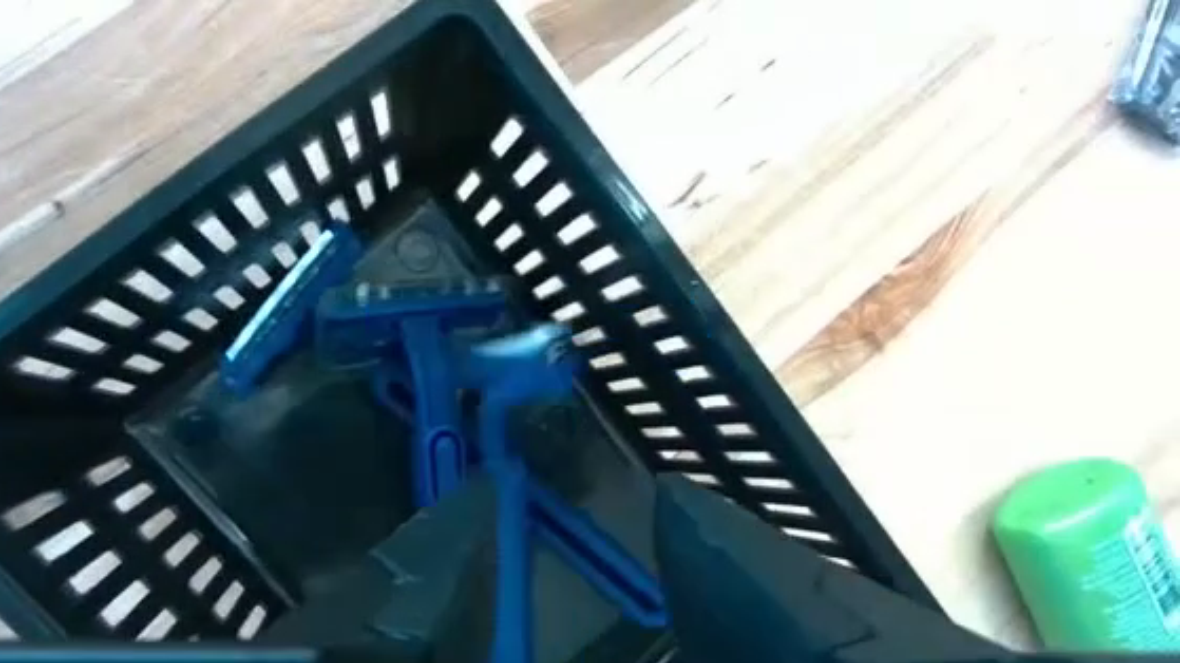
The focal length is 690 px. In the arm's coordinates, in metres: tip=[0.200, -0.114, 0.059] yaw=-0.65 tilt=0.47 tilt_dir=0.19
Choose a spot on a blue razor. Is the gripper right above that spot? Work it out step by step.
Blue razor: at (452, 423)
Going straight down, the gripper lands at: (513, 480)
Error right in the picture ≈ -0.013 m
Error up in the picture ≈ 0.013 m
Picture right, in the arm's axes = (cos(yaw), sin(yaw)) = (cos(-0.65), sin(-0.65)) = (0.796, -0.605)
Picture up, in the arm's axes = (-sin(yaw), cos(yaw)) = (0.605, 0.796)
Move = error right × picture right + error up × picture up = -0.013 × (0.796, -0.605) + 0.013 × (0.605, 0.796) = (-0.002, 0.018) m
New position = tip + move = (0.200, -0.114) + (-0.002, 0.018) = (0.198, -0.096) m
Distance to move = √((-0.002)² + 0.018²) = 0.018 m
Lined up (within 0.02 m)? 0.018 < 0.02, so yes
